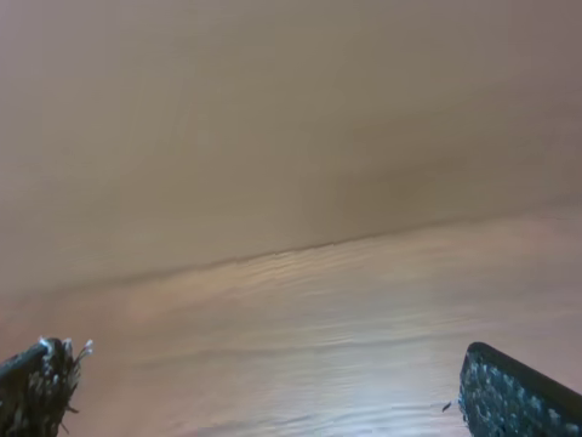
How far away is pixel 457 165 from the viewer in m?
0.539

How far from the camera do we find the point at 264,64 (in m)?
0.410

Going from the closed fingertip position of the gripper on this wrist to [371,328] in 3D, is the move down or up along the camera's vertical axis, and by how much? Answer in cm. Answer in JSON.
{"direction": "down", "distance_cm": 12.1}

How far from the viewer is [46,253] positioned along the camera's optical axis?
65.5 centimetres

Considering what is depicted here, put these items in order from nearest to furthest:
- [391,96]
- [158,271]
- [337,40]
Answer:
[337,40] < [391,96] < [158,271]

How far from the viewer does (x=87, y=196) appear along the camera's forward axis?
55.1 cm

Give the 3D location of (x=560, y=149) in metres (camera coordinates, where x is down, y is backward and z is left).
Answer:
(-0.090, -0.527, -0.352)

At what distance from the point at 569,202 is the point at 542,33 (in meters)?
0.307

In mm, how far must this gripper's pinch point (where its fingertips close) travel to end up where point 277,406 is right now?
487

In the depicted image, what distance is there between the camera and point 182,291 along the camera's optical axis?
2.241ft

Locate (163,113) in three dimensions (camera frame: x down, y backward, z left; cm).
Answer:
(-12.2, -45.0, 14.9)

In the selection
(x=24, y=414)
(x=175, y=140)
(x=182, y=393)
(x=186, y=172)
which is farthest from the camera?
(x=182, y=393)

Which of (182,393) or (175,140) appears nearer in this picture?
(175,140)

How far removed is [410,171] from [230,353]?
0.372m

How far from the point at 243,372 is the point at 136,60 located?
434mm

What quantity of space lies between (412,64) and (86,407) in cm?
66.4

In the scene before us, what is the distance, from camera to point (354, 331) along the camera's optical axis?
565 millimetres

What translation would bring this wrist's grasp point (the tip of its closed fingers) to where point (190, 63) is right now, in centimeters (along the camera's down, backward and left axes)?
(-19.6, -31.0, 10.0)

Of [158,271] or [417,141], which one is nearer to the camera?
[417,141]

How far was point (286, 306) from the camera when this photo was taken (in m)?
0.617

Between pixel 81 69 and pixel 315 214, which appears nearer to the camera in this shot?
pixel 81 69

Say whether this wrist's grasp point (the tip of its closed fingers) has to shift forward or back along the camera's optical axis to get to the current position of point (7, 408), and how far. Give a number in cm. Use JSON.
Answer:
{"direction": "back", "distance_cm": 2.6}

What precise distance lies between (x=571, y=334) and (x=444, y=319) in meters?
0.144

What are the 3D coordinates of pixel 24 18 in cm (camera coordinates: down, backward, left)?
(-19.1, -35.9, 25.5)

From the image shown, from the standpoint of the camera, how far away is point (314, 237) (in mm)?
649

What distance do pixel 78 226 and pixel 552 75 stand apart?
2.181 ft

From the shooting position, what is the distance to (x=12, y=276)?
70.4 cm
